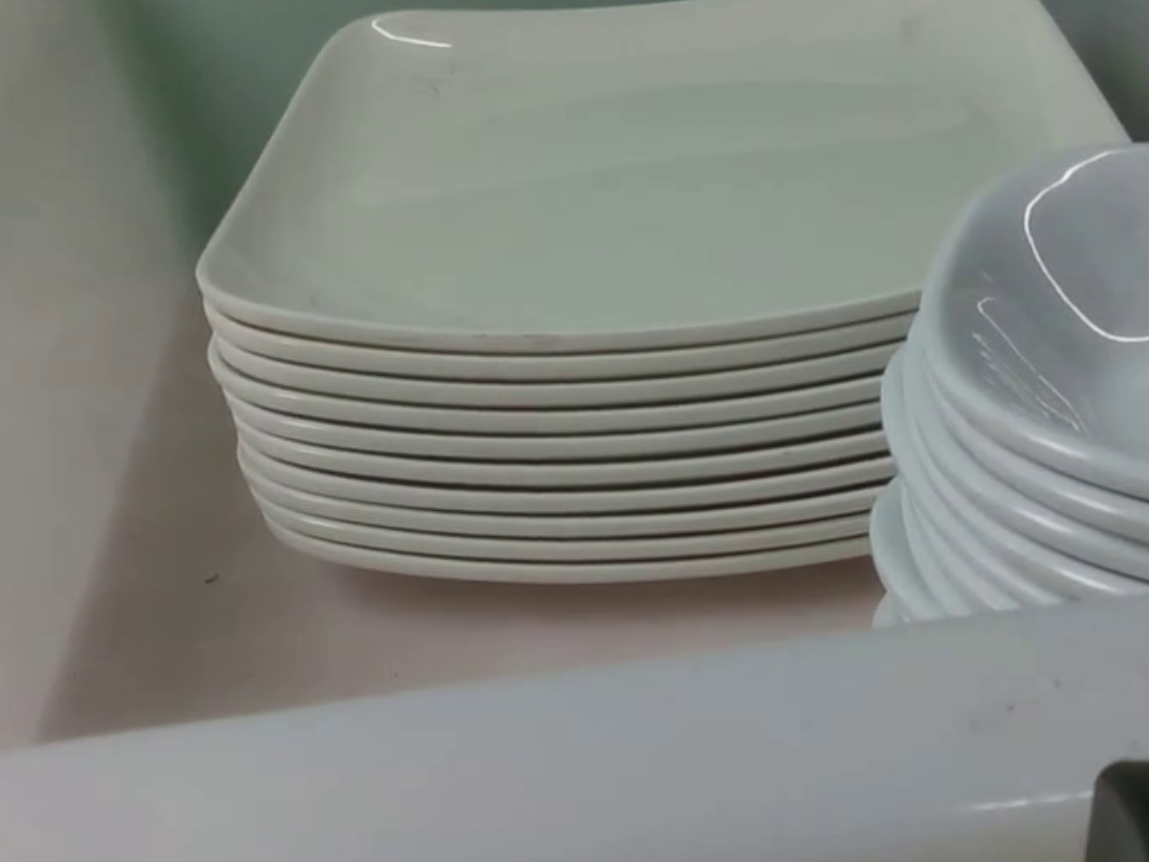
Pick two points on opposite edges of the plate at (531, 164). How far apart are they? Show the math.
Actual size: about 23.6 cm
Edge pixels: (229, 211), (1115, 120)
Apparent size = sqrt((1115 - 229)^2 + (211 - 120)^2) = 891 px
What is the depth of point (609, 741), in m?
0.139
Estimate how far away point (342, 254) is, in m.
0.429
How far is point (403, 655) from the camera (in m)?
0.386
